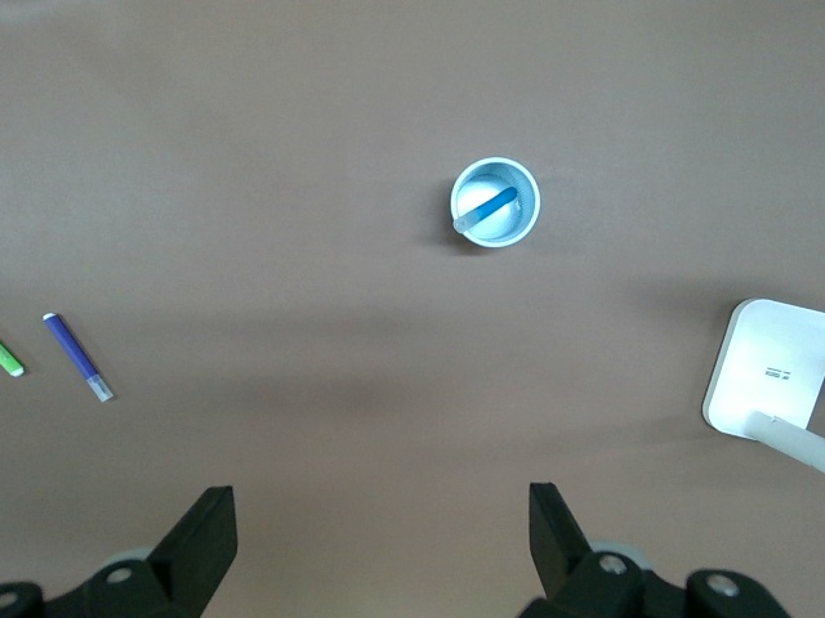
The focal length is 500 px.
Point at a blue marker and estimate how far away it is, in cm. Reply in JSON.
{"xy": [53, 321], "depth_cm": 63.1}
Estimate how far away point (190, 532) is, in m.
0.121
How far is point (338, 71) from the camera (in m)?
0.585
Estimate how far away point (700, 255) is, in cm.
59.1
